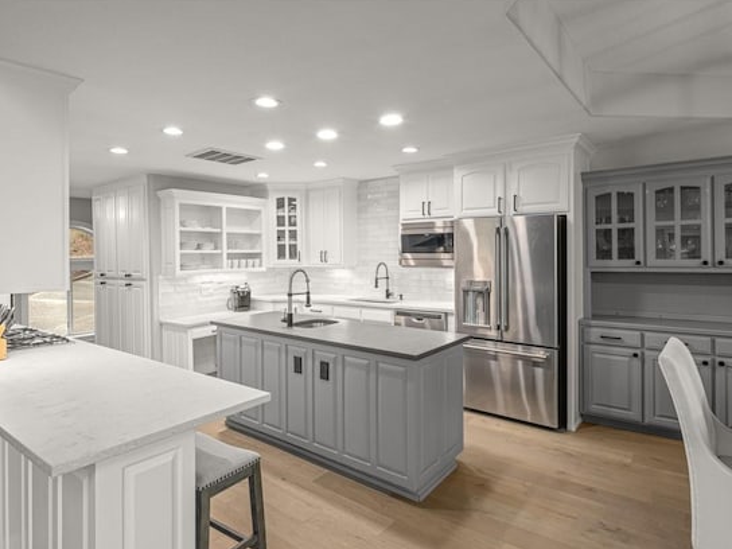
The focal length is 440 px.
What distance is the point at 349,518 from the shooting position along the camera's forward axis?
2517 mm

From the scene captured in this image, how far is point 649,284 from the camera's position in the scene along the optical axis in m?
3.89

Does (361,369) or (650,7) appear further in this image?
(361,369)

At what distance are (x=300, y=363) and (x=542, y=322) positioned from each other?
6.63 feet

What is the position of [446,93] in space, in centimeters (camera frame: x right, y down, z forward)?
(48, -108, 265)

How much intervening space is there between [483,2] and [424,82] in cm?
77

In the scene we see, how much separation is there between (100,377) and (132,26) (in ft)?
5.18

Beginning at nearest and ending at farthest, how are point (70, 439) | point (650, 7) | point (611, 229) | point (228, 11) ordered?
point (70, 439) < point (228, 11) < point (650, 7) < point (611, 229)

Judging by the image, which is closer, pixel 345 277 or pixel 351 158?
pixel 351 158

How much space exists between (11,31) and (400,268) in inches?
165

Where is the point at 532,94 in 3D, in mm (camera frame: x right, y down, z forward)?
(1004, -1083, 2666)

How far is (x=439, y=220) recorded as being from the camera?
4.56 m

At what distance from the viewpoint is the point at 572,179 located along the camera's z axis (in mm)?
3652

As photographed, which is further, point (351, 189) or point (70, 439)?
point (351, 189)

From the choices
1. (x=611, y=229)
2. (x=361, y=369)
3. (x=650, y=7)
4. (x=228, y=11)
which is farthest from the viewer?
(x=611, y=229)

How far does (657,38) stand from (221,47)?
234 centimetres

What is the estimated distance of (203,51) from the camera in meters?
2.10

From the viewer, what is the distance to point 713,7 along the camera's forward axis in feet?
7.10

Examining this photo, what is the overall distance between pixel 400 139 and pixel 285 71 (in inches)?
59.5

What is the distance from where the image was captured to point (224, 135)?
3547mm

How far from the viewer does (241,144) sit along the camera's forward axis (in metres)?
3.85

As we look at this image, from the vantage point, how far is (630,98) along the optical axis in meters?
3.06

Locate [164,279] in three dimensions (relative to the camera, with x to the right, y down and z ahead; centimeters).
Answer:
(-236, 6, 528)
